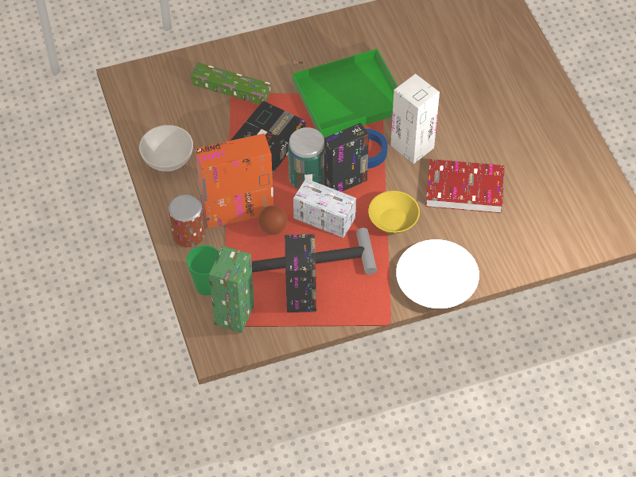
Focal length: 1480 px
How far is the box at (231, 288) from me, looking through this camera (m)? Reply in plain English.
The image puts the box at (231, 288) at a depth of 3.09 m.
Tell me the distance from the viewpoint to the surface at (354, 276). Answer in m. Reply in plain English.
The estimated depth of the surface at (354, 276) from the camera is 3.31 m.
In terms of depth, which comes first from the camera: the surface at (256, 448) or the ball at (273, 220)? Reply in plain English.
Between the surface at (256, 448) and the ball at (273, 220), the one more in the foreground is the ball at (273, 220).
Work out how far the surface at (205, 196) is from the camera's viewpoint. Answer in m. Reply in plain English.
The depth at the surface at (205, 196) is 3.29 m.
Please report the distance between the lens and the tray at (347, 92). Answer in m. Reply in plain English.
The z-distance from the camera to the tray at (347, 92) is 3.62 m.
Which is further into the scene, the surface at (304, 300) or the surface at (510, 23)? Reply in plain English.
Between the surface at (510, 23) and the surface at (304, 300), the one that lies farther from the camera is the surface at (510, 23).
